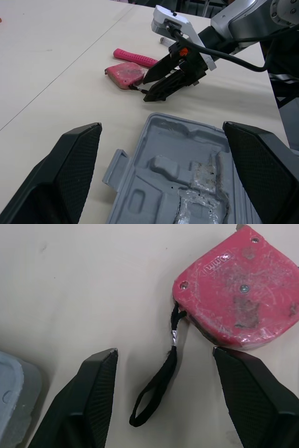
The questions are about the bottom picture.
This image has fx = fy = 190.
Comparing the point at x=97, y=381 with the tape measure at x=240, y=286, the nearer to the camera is the point at x=97, y=381.
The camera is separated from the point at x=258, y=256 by ten centimetres.
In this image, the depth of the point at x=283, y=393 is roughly six centimetres.
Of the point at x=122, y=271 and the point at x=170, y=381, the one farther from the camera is the point at x=122, y=271.
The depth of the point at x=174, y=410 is ten centimetres.
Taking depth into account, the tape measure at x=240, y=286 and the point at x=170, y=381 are six centimetres apart.
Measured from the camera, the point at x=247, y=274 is ten centimetres away.
